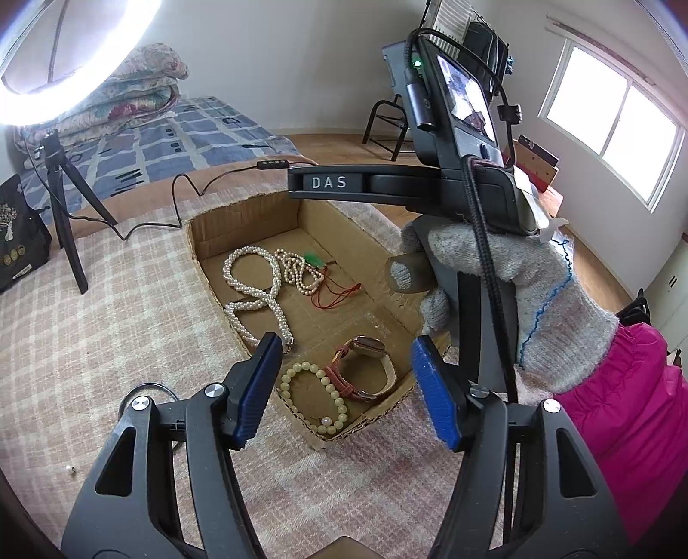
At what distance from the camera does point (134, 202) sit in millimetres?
331

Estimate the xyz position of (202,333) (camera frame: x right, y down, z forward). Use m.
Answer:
(-0.138, 0.060, 0.227)

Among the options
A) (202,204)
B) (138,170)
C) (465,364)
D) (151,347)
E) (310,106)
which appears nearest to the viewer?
(465,364)

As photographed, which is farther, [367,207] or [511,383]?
[367,207]

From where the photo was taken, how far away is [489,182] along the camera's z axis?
94mm

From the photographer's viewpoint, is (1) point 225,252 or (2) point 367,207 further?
(2) point 367,207

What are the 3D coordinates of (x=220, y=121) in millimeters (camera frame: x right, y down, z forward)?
(-435, -525, 749)

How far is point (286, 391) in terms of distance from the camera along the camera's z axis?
0.664ft

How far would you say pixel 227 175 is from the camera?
0.442 m

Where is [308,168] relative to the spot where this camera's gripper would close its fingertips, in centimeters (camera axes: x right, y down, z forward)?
(-2.0, -9.2, 0.8)

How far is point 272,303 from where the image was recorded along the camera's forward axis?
0.255m

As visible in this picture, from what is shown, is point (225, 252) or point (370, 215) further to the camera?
point (370, 215)

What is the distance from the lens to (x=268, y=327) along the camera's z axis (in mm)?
248

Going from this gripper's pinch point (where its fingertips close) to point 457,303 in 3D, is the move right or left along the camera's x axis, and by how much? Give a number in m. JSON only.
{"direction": "right", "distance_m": 0.068}

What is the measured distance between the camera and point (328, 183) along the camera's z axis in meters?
0.134

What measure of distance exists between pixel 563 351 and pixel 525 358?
0.077 feet

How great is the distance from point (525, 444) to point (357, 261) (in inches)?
10.55

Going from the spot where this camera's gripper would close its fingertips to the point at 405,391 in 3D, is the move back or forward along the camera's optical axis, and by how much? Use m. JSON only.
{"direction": "forward", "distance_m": 0.049}

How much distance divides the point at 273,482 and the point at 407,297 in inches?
8.75

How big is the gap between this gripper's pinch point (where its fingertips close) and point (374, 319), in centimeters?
15.5

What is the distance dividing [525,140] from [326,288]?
186.1cm

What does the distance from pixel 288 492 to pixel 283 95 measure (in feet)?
5.951

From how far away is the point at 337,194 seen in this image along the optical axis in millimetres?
133

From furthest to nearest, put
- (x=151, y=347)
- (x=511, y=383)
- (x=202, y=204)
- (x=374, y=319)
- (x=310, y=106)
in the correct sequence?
(x=310, y=106) → (x=202, y=204) → (x=374, y=319) → (x=151, y=347) → (x=511, y=383)

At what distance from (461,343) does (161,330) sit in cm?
26.4

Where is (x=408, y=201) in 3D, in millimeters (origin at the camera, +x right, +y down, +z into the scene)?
(29, -32, 118)

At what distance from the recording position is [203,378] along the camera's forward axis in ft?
0.647
